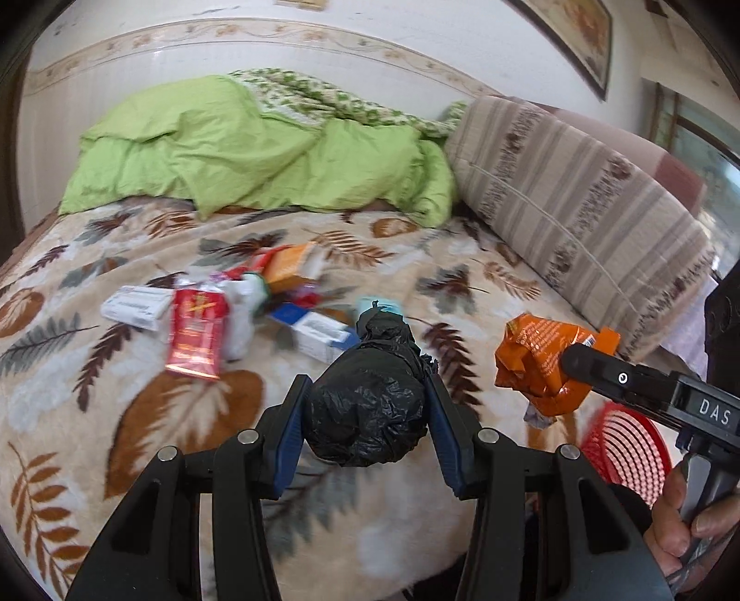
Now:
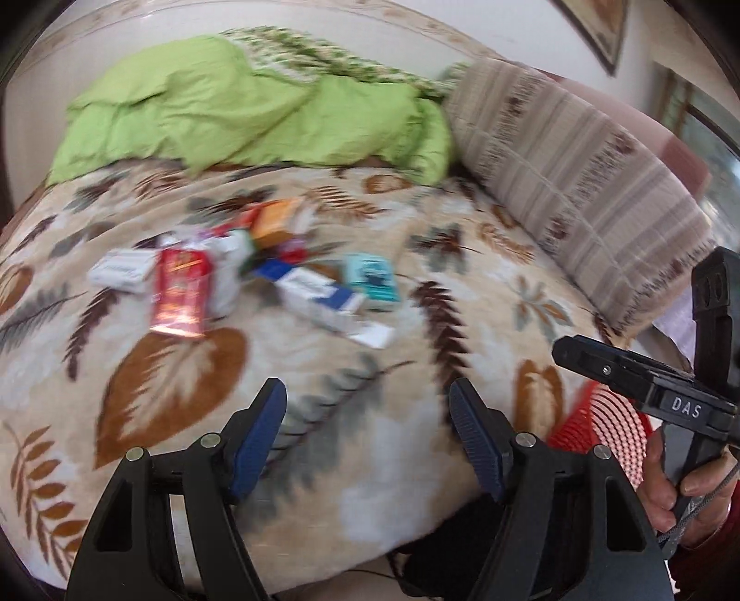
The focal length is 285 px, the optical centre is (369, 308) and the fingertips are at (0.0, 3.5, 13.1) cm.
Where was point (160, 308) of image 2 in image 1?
[175, 348]
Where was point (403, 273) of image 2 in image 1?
[415, 316]
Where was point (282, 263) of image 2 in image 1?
[296, 307]
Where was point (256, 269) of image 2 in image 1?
[270, 313]
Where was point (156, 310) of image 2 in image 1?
[170, 349]
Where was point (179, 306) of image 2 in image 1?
[193, 347]
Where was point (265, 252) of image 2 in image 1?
[279, 296]
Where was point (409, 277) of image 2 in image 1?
[420, 319]
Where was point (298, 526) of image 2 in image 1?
[315, 563]
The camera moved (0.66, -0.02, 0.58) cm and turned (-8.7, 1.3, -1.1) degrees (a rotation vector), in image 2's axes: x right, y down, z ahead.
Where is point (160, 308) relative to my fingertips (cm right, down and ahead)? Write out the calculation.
Match in image 1: (175, 348)
Lens distortion: too large to triangulate
Depth ≈ 19.9 cm
Right of the camera ≈ -18.1 cm
Down from the camera ≈ 0.0 cm
Offset = (right, down, depth) - fingertips = (-18.1, 0.0, 19.9) - (0.0, 3.5, 13.1) = (-18.1, -3.5, 6.8) cm
If I closed now, would that point be between the fingertips? no
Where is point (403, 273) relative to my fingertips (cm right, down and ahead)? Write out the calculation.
Match in image 1: (415, 316)
Lens distortion: small
Without the rotation = (415, 316) rotated by (8.7, -1.3, 1.1) degrees = (409, 273)
Parallax in x = 409 - 403 = 6 px, too small to triangulate
Depth ≈ 37.2 cm
Right of the camera ≈ 4.6 cm
Down from the camera ≈ -4.6 cm
Offset = (right, down, depth) - fingertips = (4.6, -4.6, 37.2) - (0.0, 3.5, 13.1) = (4.6, -8.1, 24.1) cm
If I closed now, would that point be between the fingertips? no
